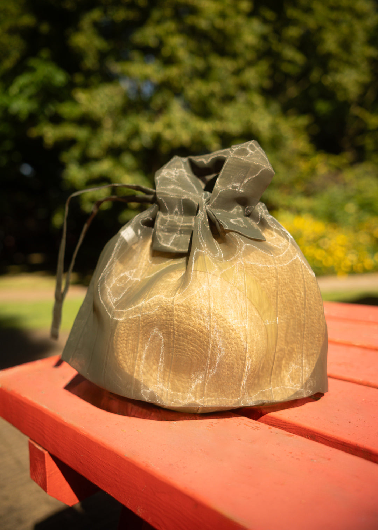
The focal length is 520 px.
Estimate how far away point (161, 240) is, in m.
0.527
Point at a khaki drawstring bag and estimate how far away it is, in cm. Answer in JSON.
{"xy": [203, 296], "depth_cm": 46.9}
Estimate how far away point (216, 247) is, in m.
0.502
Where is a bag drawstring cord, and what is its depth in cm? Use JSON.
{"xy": [62, 246], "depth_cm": 61.5}
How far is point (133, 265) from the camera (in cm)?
54.5
